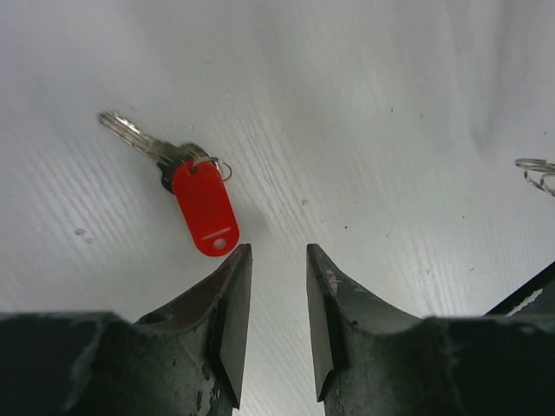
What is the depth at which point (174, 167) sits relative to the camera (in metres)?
0.149

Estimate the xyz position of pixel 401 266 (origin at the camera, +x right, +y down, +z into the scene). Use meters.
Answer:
(0.073, 0.037, 0.209)

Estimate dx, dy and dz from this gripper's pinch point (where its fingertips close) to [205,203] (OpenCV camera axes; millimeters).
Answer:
(-32, -21, 3)

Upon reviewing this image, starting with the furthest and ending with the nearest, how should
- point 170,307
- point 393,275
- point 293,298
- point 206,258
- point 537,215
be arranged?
point 537,215
point 393,275
point 293,298
point 206,258
point 170,307

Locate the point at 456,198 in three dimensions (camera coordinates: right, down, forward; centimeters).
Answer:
(11.0, -0.6, 21.3)

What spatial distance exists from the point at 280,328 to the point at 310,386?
4.8 cm

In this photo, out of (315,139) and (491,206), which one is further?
(491,206)

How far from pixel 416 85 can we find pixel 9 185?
19.7cm

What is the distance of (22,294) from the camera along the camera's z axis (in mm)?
140

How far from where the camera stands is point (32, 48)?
0.124 m

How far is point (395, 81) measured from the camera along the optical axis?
0.180 meters

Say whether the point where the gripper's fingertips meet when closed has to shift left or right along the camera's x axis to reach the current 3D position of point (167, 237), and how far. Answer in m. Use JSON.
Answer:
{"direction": "left", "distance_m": 0.051}

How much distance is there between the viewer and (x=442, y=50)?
0.610 feet

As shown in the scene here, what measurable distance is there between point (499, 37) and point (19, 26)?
239mm

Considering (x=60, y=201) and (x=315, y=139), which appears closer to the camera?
(x=60, y=201)

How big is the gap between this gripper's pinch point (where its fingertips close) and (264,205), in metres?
0.029

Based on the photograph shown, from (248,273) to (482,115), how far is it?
174mm

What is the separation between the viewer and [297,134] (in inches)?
6.57

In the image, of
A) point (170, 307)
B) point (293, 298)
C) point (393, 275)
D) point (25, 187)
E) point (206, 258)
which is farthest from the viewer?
point (393, 275)

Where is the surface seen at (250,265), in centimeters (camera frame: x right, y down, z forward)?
(-1.4, 2.5, 14.5)

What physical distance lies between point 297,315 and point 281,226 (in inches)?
2.14

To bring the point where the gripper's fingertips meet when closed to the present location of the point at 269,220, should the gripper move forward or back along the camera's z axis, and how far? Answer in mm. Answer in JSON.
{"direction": "forward", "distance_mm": 23}

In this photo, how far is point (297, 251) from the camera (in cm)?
18.2

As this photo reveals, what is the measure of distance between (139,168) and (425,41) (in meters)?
0.161

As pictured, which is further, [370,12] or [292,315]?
[292,315]

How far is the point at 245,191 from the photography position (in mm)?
164

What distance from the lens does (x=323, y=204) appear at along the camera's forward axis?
0.181m
